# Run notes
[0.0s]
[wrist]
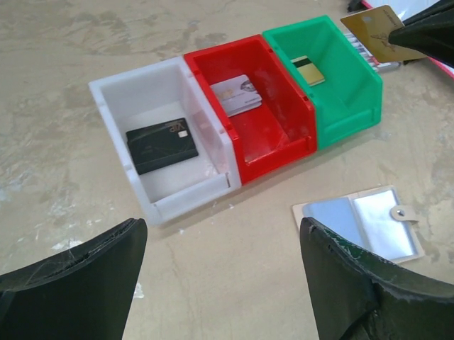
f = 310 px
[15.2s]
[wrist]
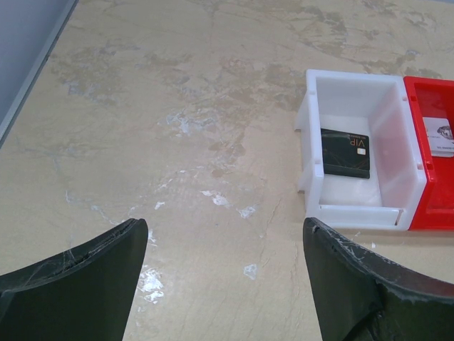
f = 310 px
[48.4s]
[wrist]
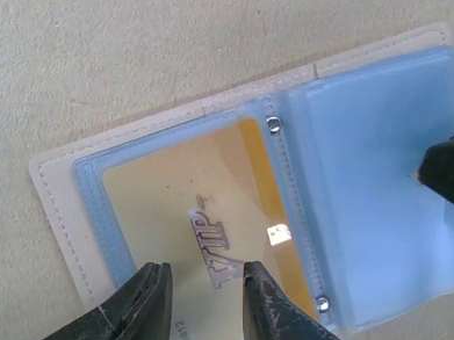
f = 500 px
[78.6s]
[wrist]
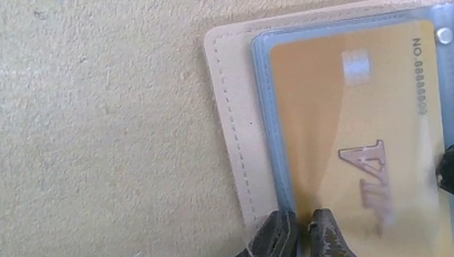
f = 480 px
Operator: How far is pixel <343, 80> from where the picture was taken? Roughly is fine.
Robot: about 15 centimetres
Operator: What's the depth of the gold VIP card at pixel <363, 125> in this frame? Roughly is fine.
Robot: about 15 centimetres
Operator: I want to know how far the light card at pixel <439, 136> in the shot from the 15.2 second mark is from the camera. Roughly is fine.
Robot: about 41 centimetres
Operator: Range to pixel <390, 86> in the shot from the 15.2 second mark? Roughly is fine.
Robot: about 37 centimetres
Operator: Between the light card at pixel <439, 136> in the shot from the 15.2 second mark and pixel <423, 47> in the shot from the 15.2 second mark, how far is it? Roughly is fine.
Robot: about 18 centimetres
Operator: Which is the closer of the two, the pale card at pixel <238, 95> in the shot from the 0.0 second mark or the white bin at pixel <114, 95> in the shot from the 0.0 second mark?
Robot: the white bin
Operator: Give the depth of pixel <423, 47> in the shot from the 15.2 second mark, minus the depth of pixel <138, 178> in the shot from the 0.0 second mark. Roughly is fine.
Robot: 17 centimetres
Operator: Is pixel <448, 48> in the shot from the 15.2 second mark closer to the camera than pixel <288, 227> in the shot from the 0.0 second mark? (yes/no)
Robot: no
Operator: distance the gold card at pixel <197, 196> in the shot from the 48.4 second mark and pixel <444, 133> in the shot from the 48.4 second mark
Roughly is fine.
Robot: about 9 centimetres
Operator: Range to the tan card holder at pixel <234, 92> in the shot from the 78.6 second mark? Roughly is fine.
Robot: about 15 centimetres
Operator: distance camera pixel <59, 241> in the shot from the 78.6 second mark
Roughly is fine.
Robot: about 15 centimetres
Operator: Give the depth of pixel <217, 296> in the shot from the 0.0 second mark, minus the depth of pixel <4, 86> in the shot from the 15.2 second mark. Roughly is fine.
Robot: -9 centimetres
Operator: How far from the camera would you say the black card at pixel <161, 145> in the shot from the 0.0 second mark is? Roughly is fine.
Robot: about 42 centimetres
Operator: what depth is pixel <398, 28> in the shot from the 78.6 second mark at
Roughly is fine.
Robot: about 15 centimetres
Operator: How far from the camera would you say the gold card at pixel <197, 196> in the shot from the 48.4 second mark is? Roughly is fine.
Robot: about 17 centimetres
